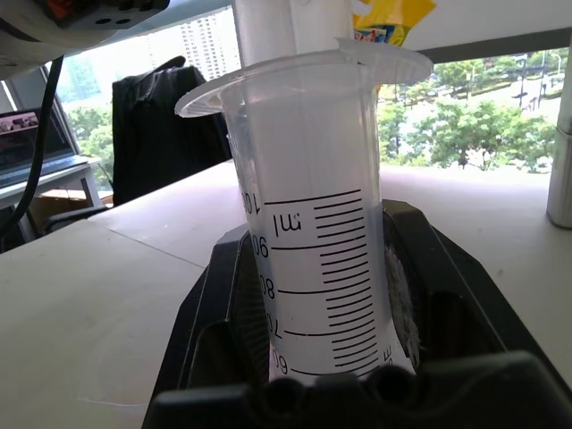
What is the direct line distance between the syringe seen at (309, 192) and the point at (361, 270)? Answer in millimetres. Best guess: 22mm.
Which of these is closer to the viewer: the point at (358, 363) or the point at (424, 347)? The point at (424, 347), I think.
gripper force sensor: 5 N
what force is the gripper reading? The gripper force sensor reads 5 N.
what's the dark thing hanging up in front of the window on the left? a black jacket
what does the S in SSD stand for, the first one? solid
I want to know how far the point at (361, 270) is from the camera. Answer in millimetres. 80mm, roughly.
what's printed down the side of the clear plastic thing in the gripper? black graduation lines and numbers
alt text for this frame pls A robot gripper holds a large clear plastic syringe over a white table near a bright window.
